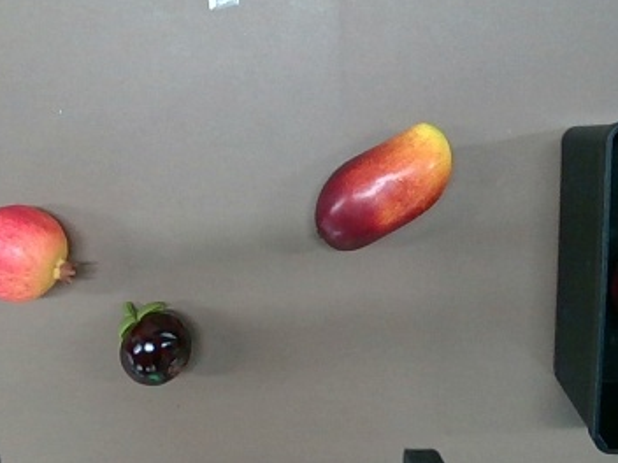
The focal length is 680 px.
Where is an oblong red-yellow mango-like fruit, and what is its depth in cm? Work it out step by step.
Location: (390, 185)
Endpoints: (316, 226), (449, 152)
Span in the image = √((449 - 316)² + (226 - 152)²) = 152 px
Real span ≈ 11.6 cm
Distance = focal length × real span / span in the image = 680 × 11.6 / 152 = 51.9 cm
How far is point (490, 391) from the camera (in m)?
0.59
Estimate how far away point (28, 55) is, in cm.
55.8
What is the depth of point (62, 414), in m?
0.61
